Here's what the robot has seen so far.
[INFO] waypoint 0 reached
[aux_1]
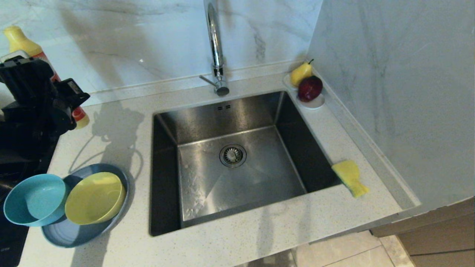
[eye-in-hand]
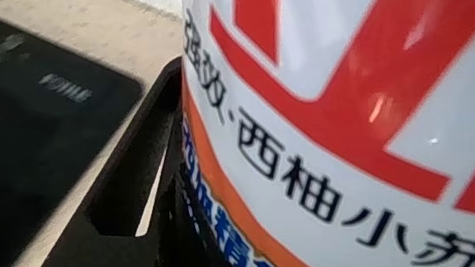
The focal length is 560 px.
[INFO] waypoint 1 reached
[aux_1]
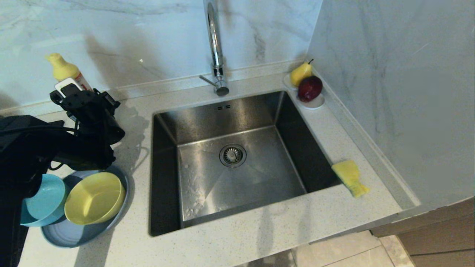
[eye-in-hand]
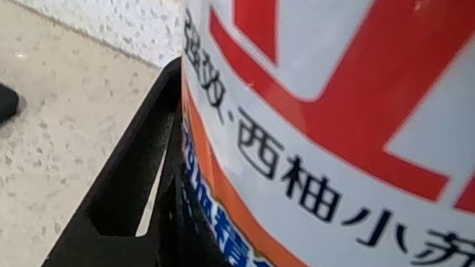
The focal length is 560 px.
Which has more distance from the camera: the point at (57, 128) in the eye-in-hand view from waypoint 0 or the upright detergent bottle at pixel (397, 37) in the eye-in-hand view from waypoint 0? The point at (57, 128) in the eye-in-hand view from waypoint 0, I'd say.
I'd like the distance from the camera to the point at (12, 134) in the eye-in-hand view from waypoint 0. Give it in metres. Roughly 0.303m from the viewpoint.
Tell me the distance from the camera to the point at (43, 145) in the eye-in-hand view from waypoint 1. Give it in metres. Estimated at 0.231m.
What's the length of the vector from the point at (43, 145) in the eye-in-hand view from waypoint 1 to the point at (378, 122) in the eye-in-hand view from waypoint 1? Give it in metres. I get 0.204m.
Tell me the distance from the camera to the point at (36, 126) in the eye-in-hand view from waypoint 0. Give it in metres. About 0.305m from the camera.
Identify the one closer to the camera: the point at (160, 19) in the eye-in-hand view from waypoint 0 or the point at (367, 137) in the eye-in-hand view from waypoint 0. The point at (367, 137) in the eye-in-hand view from waypoint 0 is closest.
